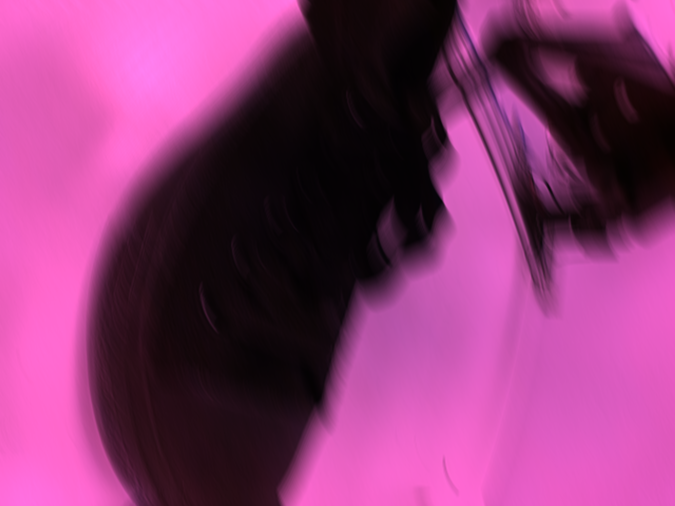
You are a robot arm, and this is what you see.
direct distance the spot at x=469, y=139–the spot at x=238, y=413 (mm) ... 343
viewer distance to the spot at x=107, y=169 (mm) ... 101
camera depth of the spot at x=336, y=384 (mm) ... 189
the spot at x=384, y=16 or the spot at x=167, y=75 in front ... spot at x=384, y=16
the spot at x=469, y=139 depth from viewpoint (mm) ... 348
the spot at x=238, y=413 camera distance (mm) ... 89
